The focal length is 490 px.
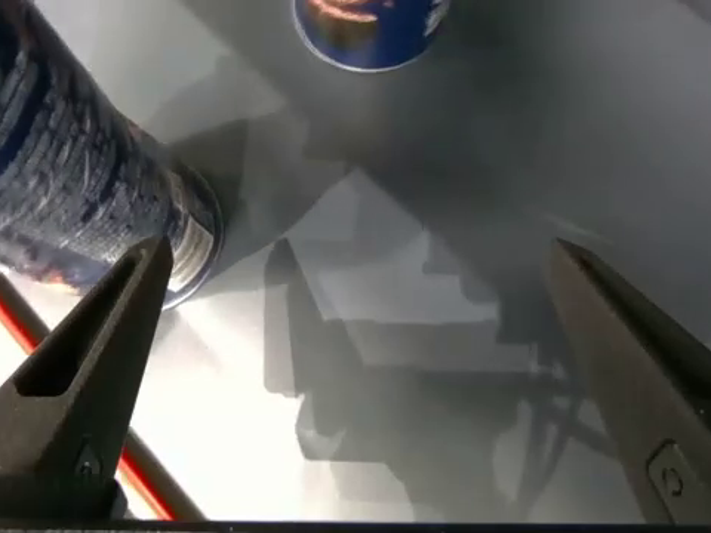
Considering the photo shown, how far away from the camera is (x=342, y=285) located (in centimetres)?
20.3

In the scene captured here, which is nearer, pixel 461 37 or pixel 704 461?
pixel 704 461

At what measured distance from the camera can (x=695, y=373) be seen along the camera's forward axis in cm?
8.6

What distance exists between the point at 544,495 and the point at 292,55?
8.47 inches

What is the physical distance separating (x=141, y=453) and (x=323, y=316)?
8.9 cm

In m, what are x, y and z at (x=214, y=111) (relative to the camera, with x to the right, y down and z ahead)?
(-0.065, -0.071, 0.219)

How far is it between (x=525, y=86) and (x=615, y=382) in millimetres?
166

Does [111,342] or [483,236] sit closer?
[111,342]

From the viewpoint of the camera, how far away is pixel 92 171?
0.11 m

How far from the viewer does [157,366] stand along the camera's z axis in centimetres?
19.3

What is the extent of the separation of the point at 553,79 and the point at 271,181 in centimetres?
13.6

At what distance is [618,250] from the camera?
210 millimetres

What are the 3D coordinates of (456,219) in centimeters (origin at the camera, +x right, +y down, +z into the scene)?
(4.3, -2.0, 21.1)

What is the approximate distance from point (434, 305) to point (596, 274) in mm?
96

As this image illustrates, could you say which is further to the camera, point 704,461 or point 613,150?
point 613,150

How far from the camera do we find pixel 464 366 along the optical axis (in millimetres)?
198

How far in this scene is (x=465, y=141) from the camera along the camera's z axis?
21.9cm

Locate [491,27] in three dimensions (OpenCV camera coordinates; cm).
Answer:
(6.3, -11.2, 23.1)

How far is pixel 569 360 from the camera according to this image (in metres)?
0.20

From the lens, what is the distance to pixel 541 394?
0.644 ft

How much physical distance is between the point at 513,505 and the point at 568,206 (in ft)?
0.41
